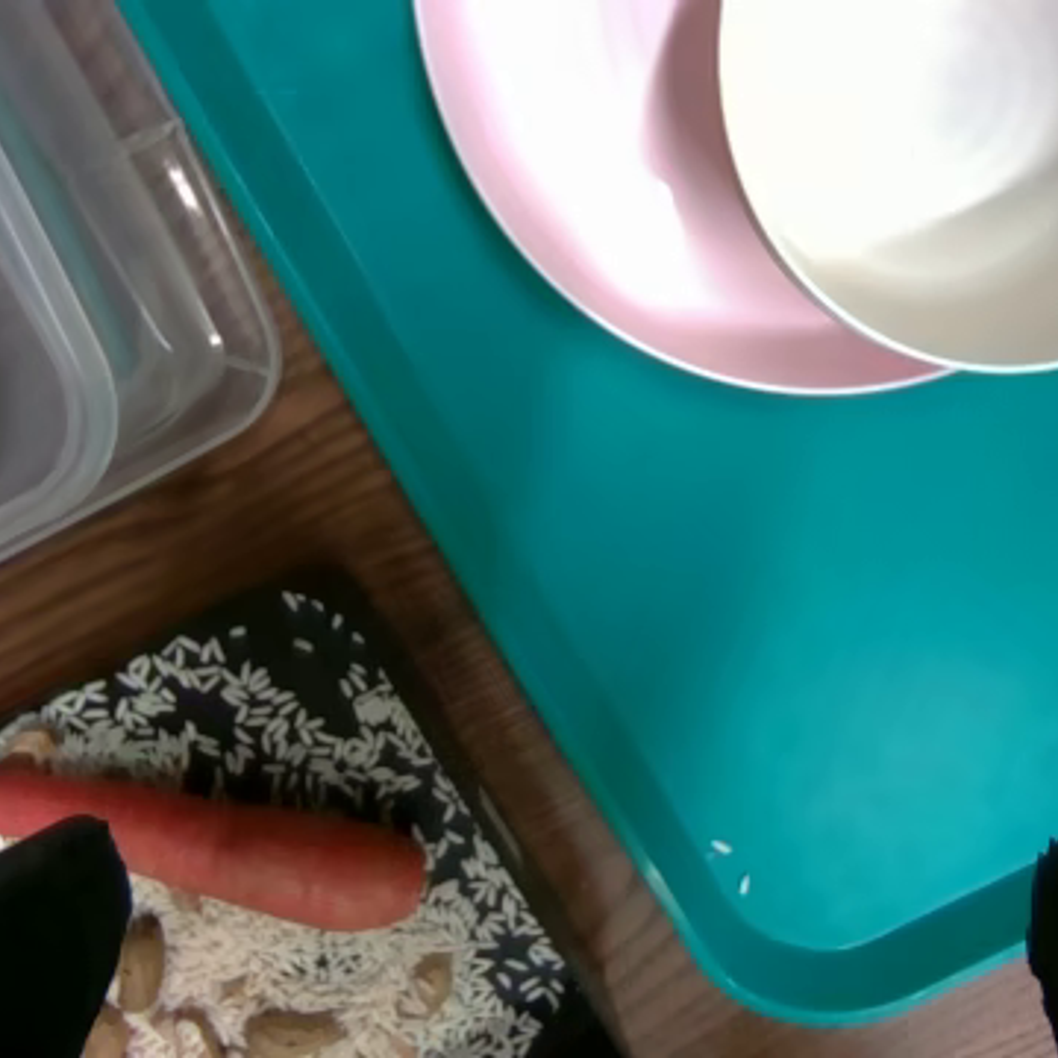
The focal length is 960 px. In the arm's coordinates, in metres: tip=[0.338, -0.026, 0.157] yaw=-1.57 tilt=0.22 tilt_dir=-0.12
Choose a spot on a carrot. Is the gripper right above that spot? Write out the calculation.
Carrot: at (327, 871)
Going straight down, the gripper lands at: (562, 515)
Offset right in the picture ≈ -0.060 m
Offset up in the picture ≈ -0.088 m
Picture right, in the arm's axes = (cos(yaw), sin(yaw)) = (cos(-1.57), sin(-1.57)) = (0.001, -1.000)
Picture up, in the arm's axes = (-sin(yaw), cos(yaw)) = (1.000, 0.001)
Move = offset right * picture right + offset up * picture up = -0.060 * (0.001, -1.000) + (-0.088) * (1.000, 0.001) = (-0.088, 0.060) m
New position = tip + move = (0.338, -0.026) + (-0.088, 0.060) = (0.250, 0.034) m
Distance to move = sqrt((-0.088)^2 + 0.060^2) = 0.107 m
Lined up (within 0.02 m)? 0.107 >= 0.02, so no
